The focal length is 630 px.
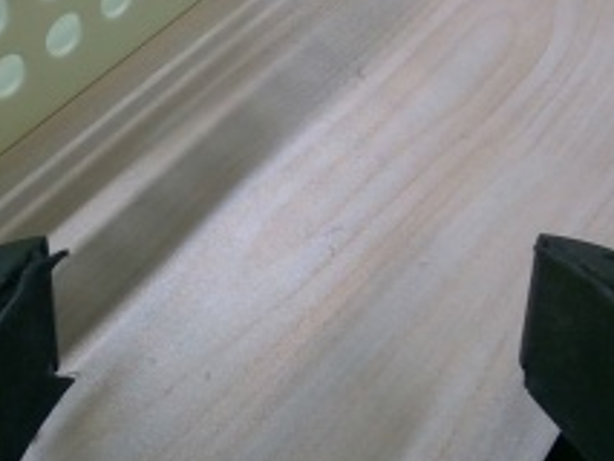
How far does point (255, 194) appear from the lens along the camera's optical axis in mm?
137

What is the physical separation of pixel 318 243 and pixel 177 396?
4.3cm

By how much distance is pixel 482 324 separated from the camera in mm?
133

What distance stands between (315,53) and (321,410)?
0.09 meters

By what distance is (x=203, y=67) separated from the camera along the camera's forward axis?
0.495 ft

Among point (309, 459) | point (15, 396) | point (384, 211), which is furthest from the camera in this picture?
point (384, 211)

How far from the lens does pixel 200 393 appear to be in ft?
0.38

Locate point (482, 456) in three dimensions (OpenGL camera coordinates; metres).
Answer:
(0.032, -0.042, -0.120)

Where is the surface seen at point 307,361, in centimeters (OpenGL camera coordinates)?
(0.0, -2.5, -12.2)

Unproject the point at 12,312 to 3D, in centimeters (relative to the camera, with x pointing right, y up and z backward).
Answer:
(-3.6, -1.0, -7.3)

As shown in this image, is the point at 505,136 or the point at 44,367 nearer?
the point at 44,367

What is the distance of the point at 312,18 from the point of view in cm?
16.5

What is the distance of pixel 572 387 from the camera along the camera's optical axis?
0.288ft

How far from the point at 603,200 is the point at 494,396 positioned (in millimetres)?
58

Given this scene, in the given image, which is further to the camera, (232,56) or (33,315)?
(232,56)

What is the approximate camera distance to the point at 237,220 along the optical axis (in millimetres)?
134

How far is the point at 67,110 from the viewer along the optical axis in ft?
0.45

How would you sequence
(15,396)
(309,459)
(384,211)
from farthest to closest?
(384,211) → (309,459) → (15,396)

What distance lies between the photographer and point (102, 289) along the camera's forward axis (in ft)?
0.40

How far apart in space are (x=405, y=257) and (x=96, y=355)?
6.7cm

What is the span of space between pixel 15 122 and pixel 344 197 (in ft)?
0.24

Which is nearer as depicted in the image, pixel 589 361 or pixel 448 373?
pixel 589 361

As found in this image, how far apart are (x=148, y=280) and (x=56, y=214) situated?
0.081 ft
